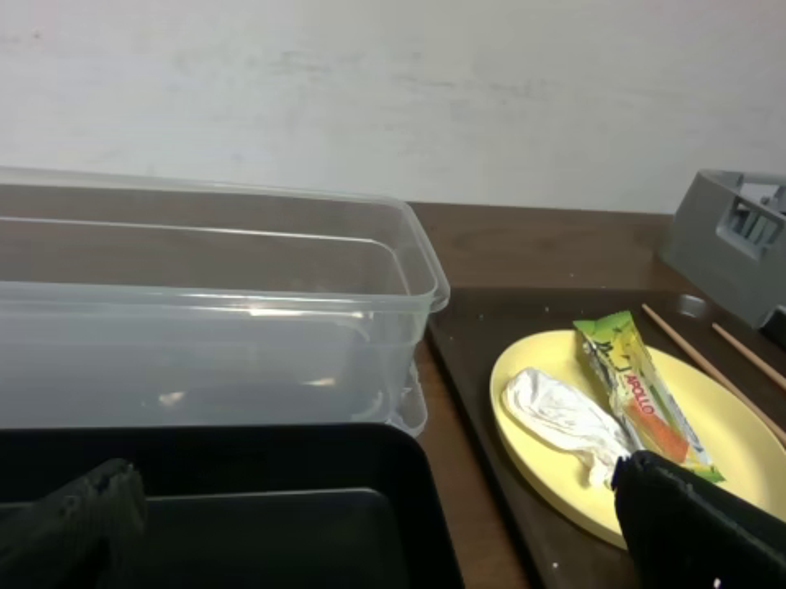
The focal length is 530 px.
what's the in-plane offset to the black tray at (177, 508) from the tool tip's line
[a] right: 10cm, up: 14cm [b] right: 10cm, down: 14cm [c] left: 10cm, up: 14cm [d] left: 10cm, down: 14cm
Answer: [d]
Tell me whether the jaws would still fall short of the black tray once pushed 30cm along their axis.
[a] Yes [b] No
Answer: [b]
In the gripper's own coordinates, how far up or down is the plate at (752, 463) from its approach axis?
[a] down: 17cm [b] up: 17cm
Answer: [a]
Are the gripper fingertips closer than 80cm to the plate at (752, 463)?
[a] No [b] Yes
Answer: [b]
